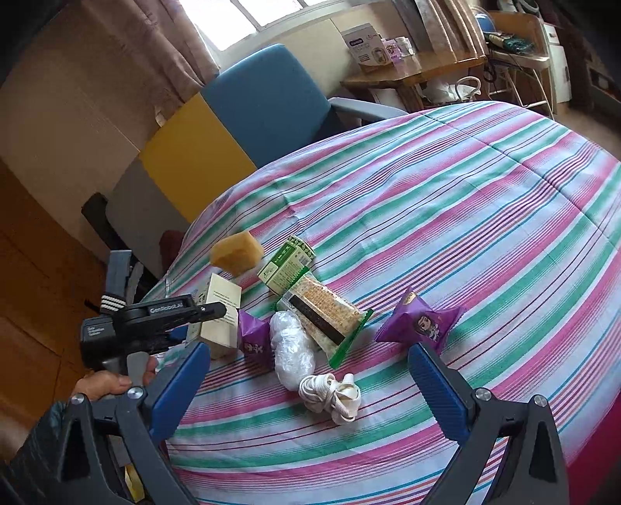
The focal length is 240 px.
Question: Compute the depth difference, the surface at (381, 86) minus the surface at (467, 213). Give it in centimeters.
Answer: 35.5

Question: Please give distance of the surface at (191, 138) from the surface at (381, 86). Give it in centimeters.
Answer: 67.6

Question: Is the surface at (176, 112) farther from the camera than the surface at (134, 206)?
Answer: No.

Question: What's the z-distance of the surface at (232, 123) from the camera (centimeters)?
Answer: 68.1

Question: I'm trying to figure out how much farther back the surface at (191, 138) is than the surface at (493, 264). Any idea (centimeters)?
Answer: 54.5

Question: For the log: distance between the surface at (134, 206) and the surface at (493, 264) (centimeters)?
Answer: 116.1

